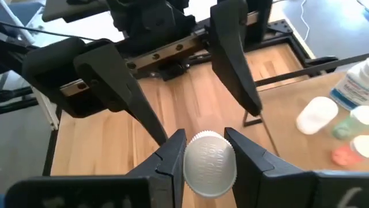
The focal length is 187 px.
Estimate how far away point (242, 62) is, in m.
0.14
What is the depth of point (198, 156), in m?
0.08
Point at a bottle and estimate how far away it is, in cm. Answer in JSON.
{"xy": [210, 163], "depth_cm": 8.2}
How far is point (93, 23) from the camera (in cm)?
76.5
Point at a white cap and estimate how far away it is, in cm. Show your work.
Pixel: (316, 114)
Edge pixels: (306, 106), (325, 125)
Apparent size = √((325 - 306)² + (125 - 106)²) = 27 px
Real size ≈ 3.8 cm
Depth = focal length × real size / apparent size = 187 × 3.8 / 27 = 26.3 cm
